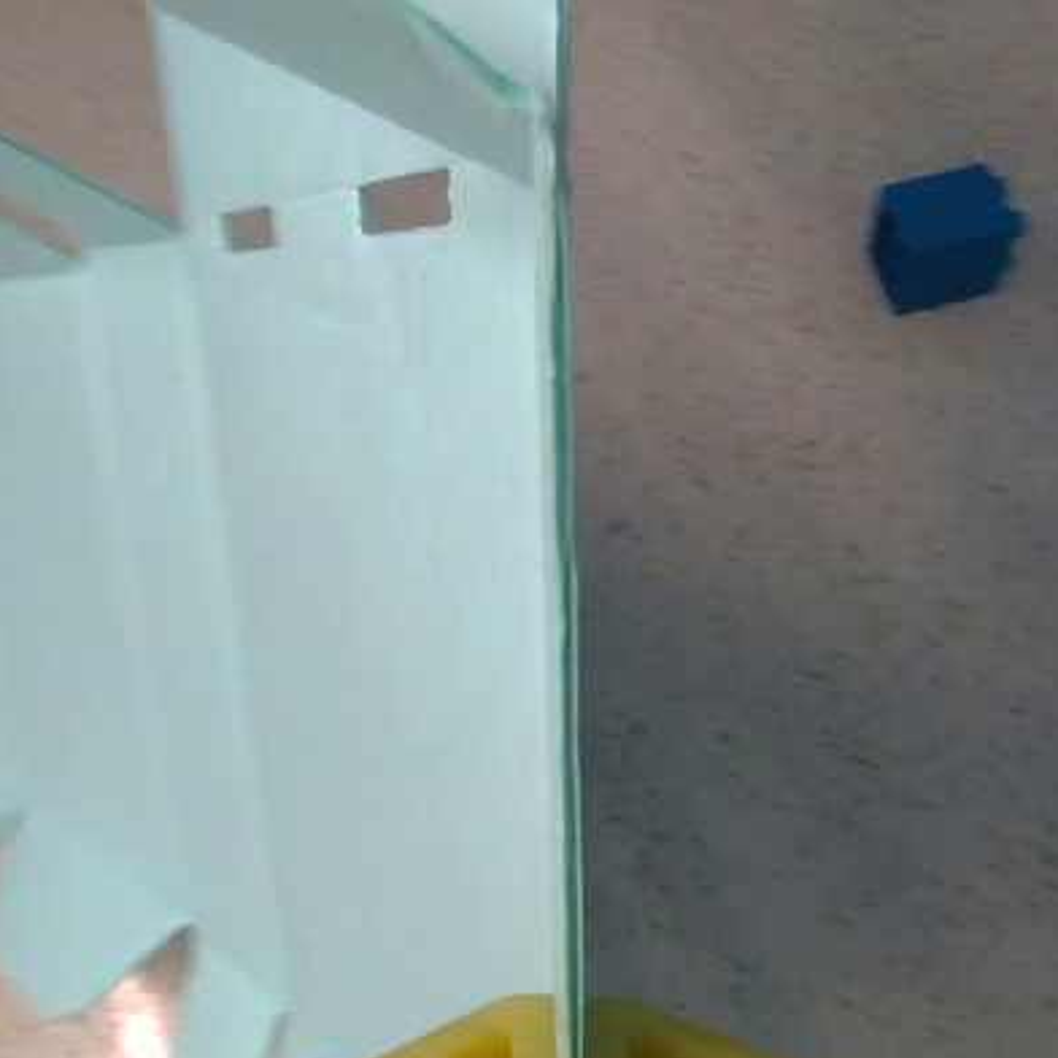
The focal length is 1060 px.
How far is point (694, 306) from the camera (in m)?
0.391
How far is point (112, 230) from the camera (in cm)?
18.2
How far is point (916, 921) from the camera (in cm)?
29.7
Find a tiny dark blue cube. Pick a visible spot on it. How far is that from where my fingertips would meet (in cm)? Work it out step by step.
Where the fingertips would meet: pixel (575, 1051), depth ≈ 9.3 cm
Tiny dark blue cube: pixel (948, 236), depth ≈ 35.1 cm
Ahead = object depth − fingertip depth = 35.1 − 9.3 = 25.8 cm
Right of the fingertips ≈ 12.8 cm
Down from the fingertips ≈ -17.6 cm
Straight-line distance = √(ahead² + right² + down²) = √(25.8² + 12.8² + (-17.6)²) = 33.8 cm
